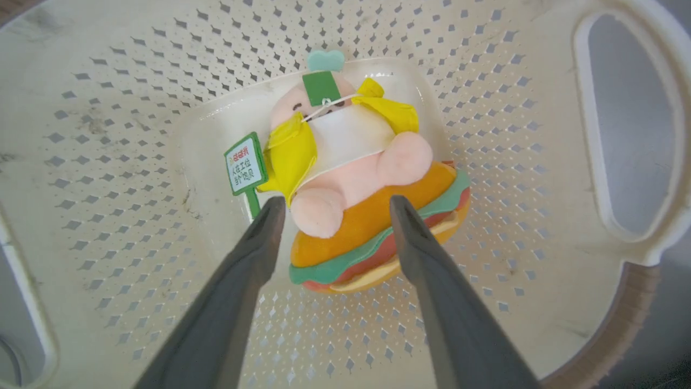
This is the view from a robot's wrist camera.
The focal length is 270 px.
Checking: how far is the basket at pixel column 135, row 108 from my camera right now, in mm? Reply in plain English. The estimated depth of the basket at pixel column 135, row 108 from the camera is 189 millimeters.
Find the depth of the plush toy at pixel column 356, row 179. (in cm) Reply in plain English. In camera coordinates, the plush toy at pixel column 356, row 179 has a depth of 17.3 centimeters.
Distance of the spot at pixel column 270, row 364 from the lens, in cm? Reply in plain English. The spot at pixel column 270, row 364 lies at roughly 18.2 centimeters from the camera.
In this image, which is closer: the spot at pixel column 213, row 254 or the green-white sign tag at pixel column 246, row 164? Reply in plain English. For the spot at pixel column 213, row 254 versus the green-white sign tag at pixel column 246, row 164, closer to the camera is the green-white sign tag at pixel column 246, row 164.
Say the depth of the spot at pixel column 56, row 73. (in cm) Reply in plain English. The spot at pixel column 56, row 73 appears at a camera distance of 12.8 centimeters.
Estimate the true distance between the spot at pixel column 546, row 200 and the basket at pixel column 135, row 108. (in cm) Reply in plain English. From the spot at pixel column 546, row 200 to the basket at pixel column 135, row 108 it is 27.6 centimeters.
